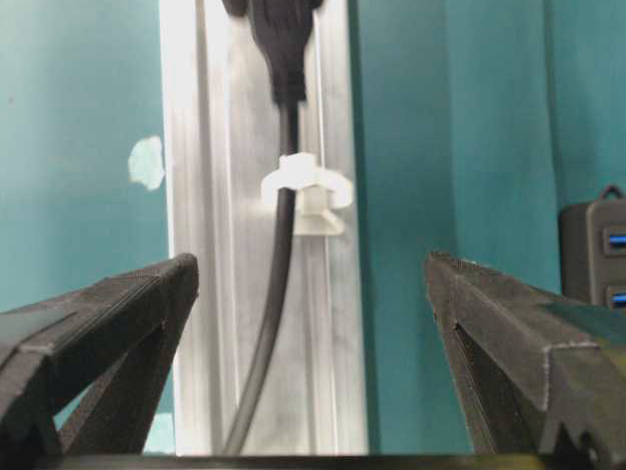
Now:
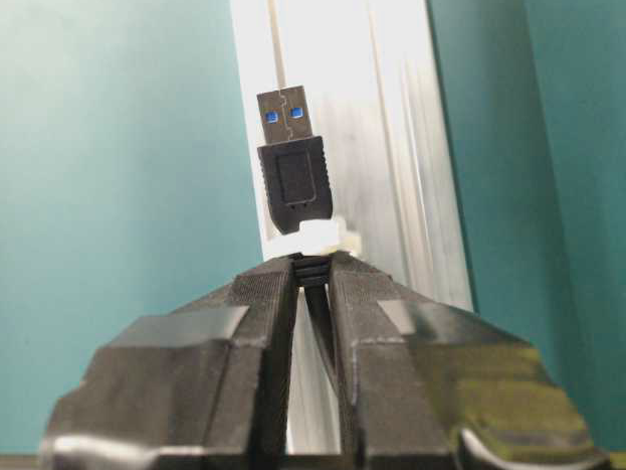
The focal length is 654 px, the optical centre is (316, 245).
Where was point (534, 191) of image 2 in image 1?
out of view
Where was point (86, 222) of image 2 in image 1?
out of view
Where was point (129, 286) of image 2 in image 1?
out of view
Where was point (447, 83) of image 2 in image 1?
out of view
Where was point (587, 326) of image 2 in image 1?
[459, 44]
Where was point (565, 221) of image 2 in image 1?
out of view
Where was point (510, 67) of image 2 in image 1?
out of view
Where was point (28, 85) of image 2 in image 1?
out of view
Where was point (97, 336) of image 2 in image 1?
out of view
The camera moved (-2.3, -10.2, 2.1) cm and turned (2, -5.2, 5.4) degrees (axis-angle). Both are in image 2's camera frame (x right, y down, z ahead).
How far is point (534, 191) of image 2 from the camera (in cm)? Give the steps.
Same point in image 1: out of view, so can't triangulate
Estimated depth ≈ 22.9 cm
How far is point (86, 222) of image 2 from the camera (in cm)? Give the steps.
Same point in image 1: out of view, so can't triangulate
Estimated depth ≈ 21.8 cm
